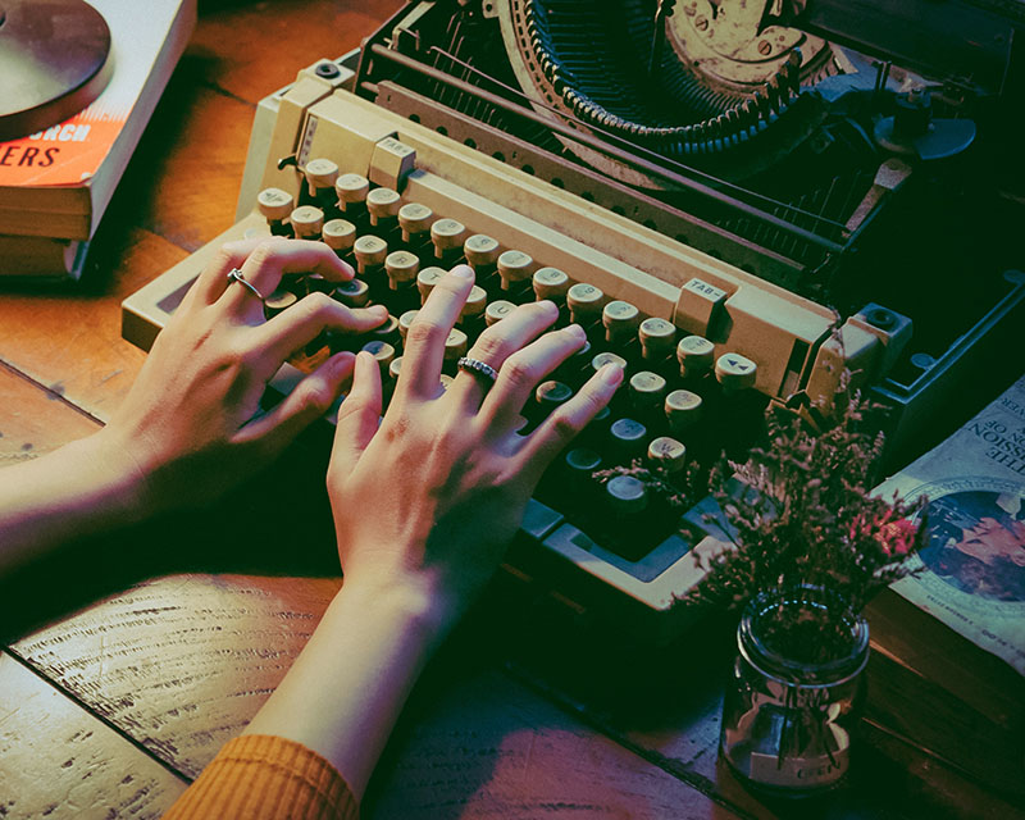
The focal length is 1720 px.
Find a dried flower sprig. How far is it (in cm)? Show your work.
Position in the image: (810, 520)
Endpoints: (769, 638), (859, 395)
Size in the image = sqrt((859 - 769)^2 + (638 - 395)^2) = 259 px
Actual size ≈ 10.2 cm
Distance from the camera = focal length * actual size / size in the image = 1720 * 10.2 / 259 = 67.7 cm
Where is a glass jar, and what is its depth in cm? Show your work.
Position in the image: (793, 696)
Endpoints: (780, 793), (809, 586)
Size in the image = sqrt((809 - 780)^2 + (793 - 586)^2) = 209 px
Actual size ≈ 8.9 cm
Distance from the camera = focal length * actual size / size in the image = 1720 * 8.9 / 209 = 73.2 cm
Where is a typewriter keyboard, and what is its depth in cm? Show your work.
Position in the image: (590, 283)
Endpoints: (272, 171), (743, 452)
Size in the image = sqrt((743 - 272)^2 + (452 - 171)^2) = 548 px
Actual size ≈ 27.9 cm
Distance from the camera = focal length * actual size / size in the image = 1720 * 27.9 / 548 = 87.6 cm
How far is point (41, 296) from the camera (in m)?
1.02
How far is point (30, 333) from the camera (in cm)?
98.7
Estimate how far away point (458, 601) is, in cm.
78.2
